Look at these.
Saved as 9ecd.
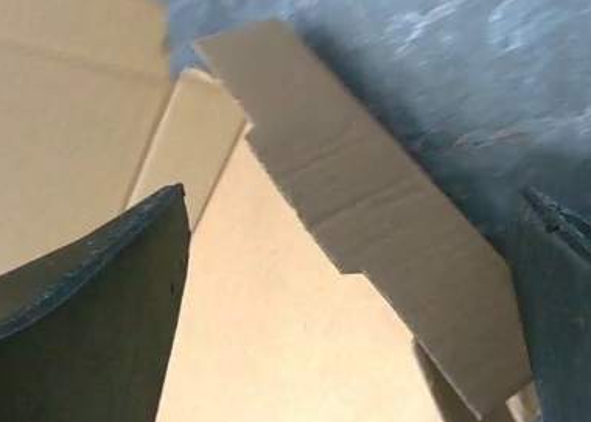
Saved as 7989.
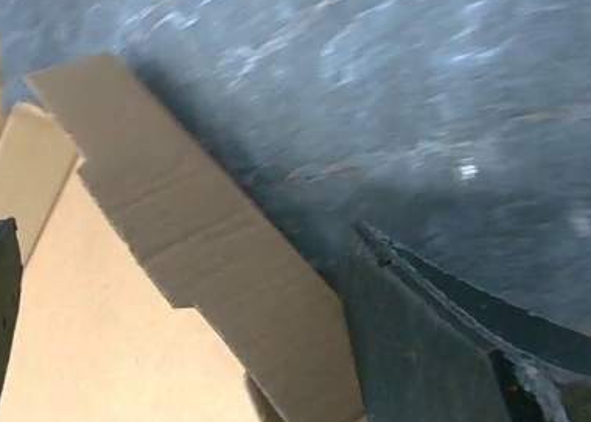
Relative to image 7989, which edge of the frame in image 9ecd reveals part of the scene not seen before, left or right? left
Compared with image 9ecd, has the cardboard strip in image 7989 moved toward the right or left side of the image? left
